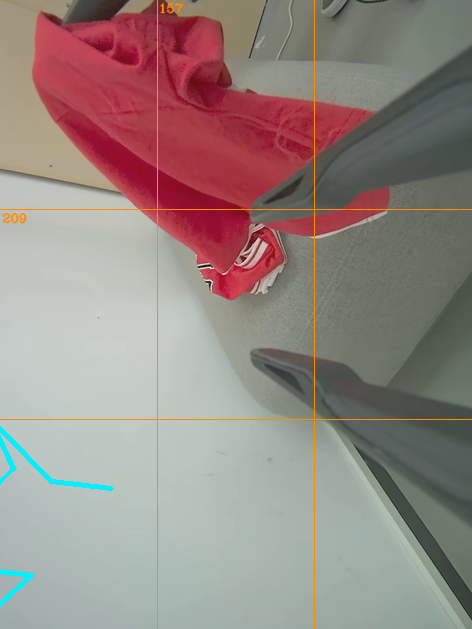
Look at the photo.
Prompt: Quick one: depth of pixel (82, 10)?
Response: Pixel (82, 10) sits about 17.6 centimetres away.

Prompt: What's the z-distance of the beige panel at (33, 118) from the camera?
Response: Depth: 113.2 centimetres.

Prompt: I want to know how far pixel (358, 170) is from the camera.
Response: Somewhere near 7.2 centimetres.

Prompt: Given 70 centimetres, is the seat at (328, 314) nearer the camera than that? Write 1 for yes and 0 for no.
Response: 1

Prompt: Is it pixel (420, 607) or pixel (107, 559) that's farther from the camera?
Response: Pixel (420, 607), it's more distant.

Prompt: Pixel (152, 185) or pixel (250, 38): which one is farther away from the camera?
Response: That's pixel (250, 38).

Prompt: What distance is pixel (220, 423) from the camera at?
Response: About 63.9 centimetres from the camera.

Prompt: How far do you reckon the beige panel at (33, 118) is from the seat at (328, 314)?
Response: About 137.5 centimetres apart.

